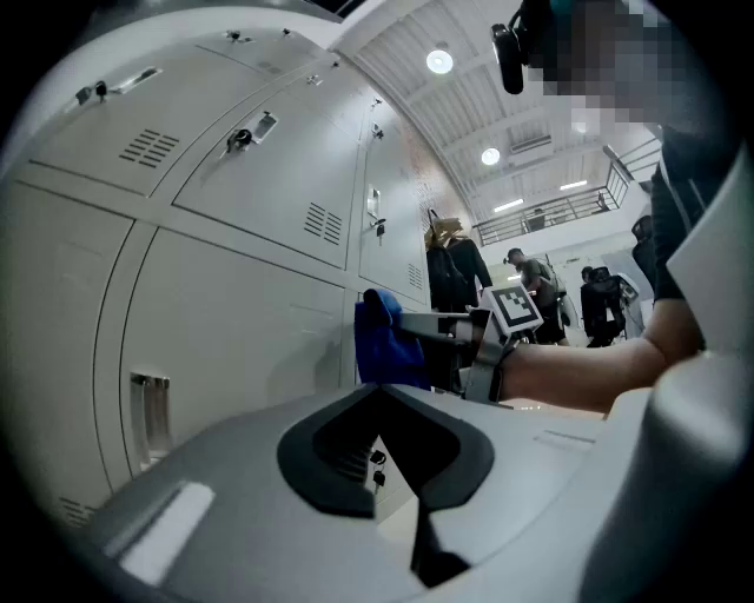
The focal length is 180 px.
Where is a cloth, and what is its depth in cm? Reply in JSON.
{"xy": [381, 343], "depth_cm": 21.6}
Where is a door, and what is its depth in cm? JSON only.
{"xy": [235, 317], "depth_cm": 16.1}
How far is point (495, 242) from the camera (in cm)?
416.7
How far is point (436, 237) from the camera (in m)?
1.382
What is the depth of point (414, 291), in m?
0.463
